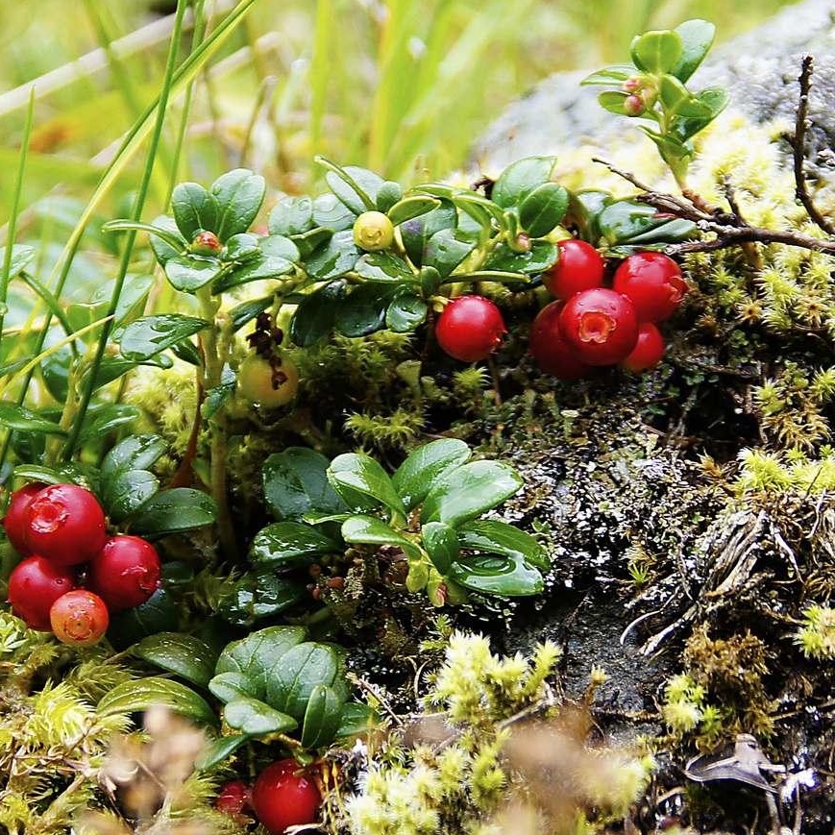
From the image, the width of the tiny green sprout at pixel [664, 89] is estimated at 17 millimeters.
The true width of the cluster of red berries at pixel [73, 564] is 17 millimeters.
